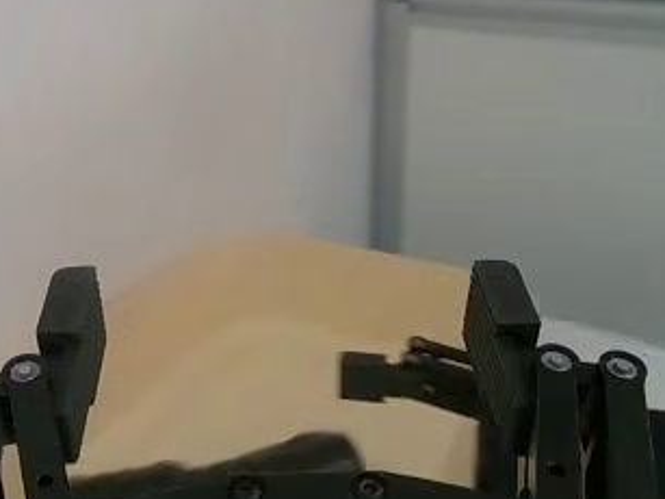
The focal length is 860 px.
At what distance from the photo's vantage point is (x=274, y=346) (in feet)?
2.22

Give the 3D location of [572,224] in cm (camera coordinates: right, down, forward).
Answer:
(23.1, -2.5, 84.9)

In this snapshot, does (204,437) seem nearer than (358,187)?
Yes

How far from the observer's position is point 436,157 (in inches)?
34.81

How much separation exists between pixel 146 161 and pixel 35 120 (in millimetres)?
111

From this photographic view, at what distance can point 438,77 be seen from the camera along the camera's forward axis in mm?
855

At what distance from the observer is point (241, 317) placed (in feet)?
2.30

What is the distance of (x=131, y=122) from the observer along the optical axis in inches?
22.18

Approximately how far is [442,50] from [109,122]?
1.335ft

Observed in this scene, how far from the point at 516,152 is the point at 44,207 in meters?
0.49

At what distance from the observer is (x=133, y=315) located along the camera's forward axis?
0.60 metres

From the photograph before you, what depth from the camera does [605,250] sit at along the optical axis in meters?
0.84

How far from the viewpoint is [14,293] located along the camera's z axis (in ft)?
1.68

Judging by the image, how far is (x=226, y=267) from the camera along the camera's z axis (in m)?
0.68

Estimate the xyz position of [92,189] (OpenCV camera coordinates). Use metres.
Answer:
(-0.158, -0.039, 0.549)

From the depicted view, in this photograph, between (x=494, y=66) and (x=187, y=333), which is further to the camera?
(x=494, y=66)

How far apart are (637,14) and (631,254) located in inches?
8.87

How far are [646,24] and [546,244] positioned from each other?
228mm

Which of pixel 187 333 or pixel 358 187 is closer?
pixel 187 333

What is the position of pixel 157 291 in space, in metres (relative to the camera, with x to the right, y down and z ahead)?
(-0.131, 0.031, 0.627)

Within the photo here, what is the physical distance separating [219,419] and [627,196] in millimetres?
447
